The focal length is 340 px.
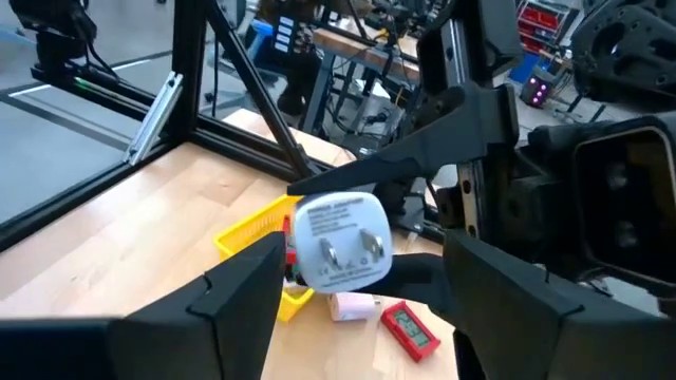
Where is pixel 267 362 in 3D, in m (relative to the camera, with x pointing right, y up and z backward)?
(-0.064, -0.163, -0.317)

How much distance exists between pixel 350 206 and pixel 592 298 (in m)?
0.07

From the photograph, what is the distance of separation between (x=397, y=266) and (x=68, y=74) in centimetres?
70.3

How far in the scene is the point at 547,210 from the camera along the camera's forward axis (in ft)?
0.42

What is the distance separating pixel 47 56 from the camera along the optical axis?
0.57 metres

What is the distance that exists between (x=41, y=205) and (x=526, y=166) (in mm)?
474

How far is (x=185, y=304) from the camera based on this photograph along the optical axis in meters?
0.06

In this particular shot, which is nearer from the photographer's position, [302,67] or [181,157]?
[181,157]

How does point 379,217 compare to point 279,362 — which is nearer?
point 379,217

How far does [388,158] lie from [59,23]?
2.164 ft

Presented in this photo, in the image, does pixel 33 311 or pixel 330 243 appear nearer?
pixel 330 243

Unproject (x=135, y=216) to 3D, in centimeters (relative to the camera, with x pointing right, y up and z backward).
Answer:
(-24.2, -3.5, -41.0)

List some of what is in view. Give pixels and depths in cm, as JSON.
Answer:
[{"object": "white plug adapter", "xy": [340, 243], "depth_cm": 10.9}]

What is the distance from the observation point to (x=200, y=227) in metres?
0.43

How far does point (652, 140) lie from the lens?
96 millimetres

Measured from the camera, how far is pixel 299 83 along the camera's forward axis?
79.02 inches

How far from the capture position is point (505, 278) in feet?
0.24

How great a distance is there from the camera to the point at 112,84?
2.005ft
